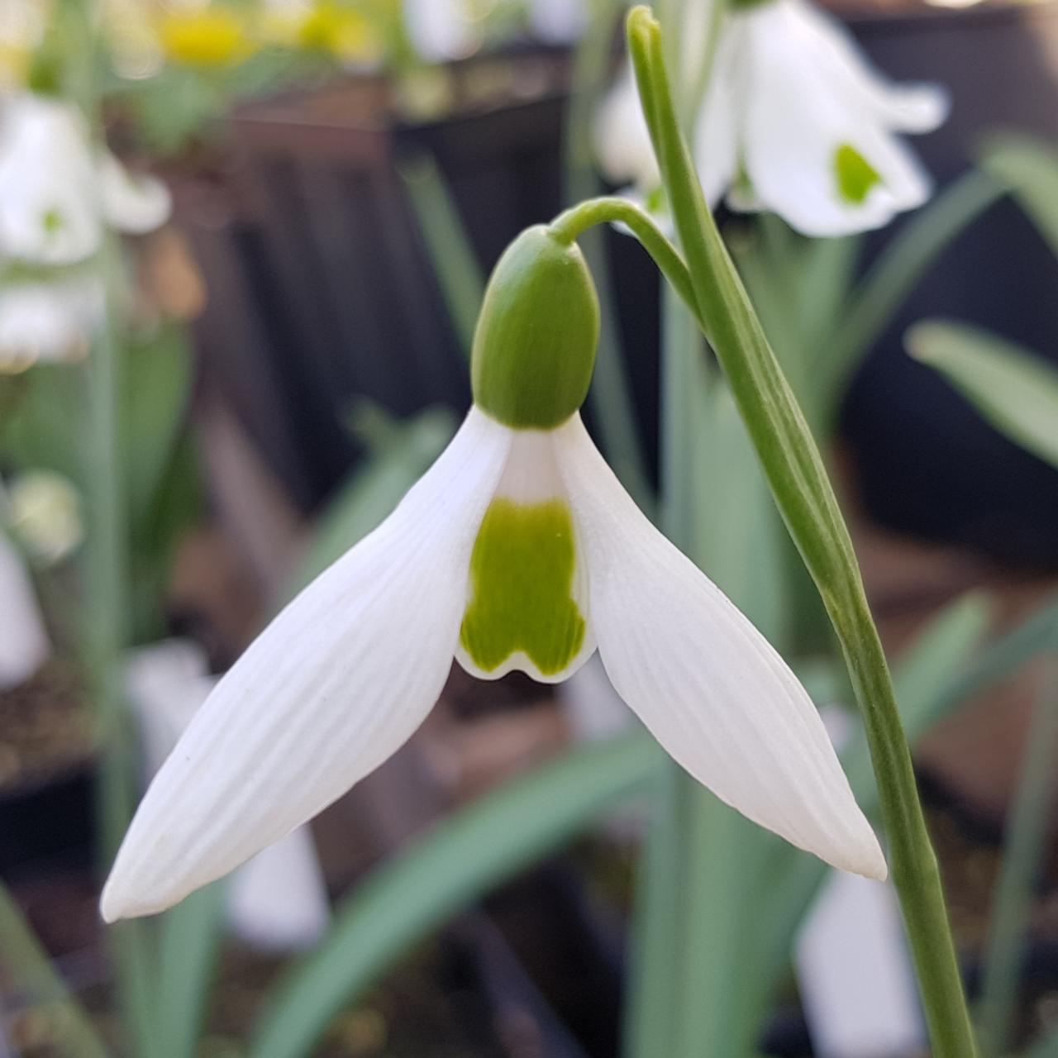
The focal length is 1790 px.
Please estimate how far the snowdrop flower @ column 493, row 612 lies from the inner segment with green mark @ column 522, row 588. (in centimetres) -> About 0.2 cm apart.
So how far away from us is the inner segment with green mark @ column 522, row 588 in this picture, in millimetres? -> Estimated at 81 mm.
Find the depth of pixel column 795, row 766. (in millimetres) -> Estimated at 75 mm.
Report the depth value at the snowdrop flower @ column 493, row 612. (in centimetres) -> It's roughly 8.2 cm from the lens.
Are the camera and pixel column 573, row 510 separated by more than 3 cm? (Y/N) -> Y.
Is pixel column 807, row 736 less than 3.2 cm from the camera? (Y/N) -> N.
